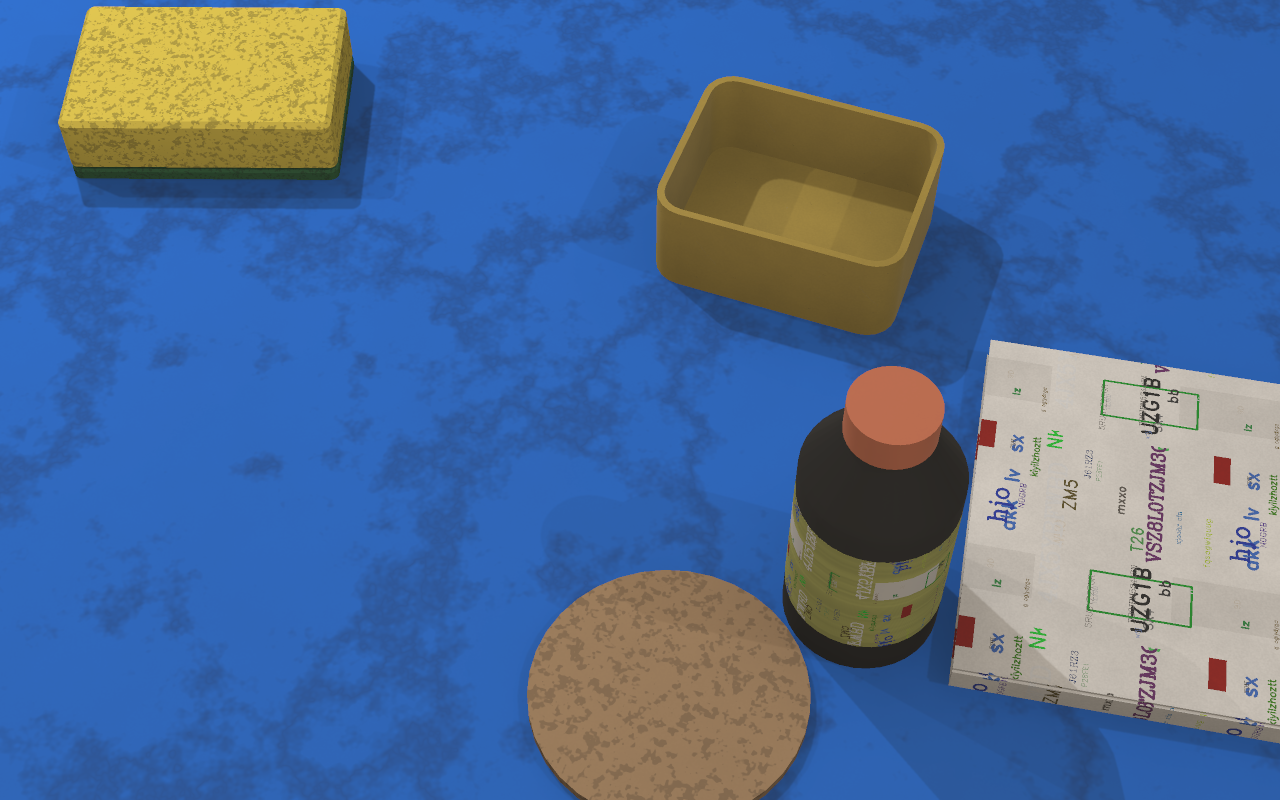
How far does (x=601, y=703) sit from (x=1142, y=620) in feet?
0.616

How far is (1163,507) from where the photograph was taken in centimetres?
69.0

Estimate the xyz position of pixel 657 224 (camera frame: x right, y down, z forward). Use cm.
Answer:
(0.7, -6.8, 75.1)

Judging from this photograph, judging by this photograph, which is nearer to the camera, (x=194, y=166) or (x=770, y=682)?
(x=770, y=682)

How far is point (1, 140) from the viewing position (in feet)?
2.662

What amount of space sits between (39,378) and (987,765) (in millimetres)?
381

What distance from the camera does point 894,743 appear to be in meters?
0.646

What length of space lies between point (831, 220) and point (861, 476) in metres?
0.212

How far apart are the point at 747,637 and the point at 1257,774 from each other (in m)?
0.175

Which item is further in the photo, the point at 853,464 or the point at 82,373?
the point at 82,373

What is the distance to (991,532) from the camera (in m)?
0.683

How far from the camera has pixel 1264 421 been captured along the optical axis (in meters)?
0.713

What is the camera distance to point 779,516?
0.700 m

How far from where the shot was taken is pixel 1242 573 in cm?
67.3

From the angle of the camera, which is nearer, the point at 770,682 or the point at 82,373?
the point at 770,682

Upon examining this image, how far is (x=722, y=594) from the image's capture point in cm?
67.5

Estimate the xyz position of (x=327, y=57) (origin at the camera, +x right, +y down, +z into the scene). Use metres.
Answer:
(-0.129, -0.141, 0.795)
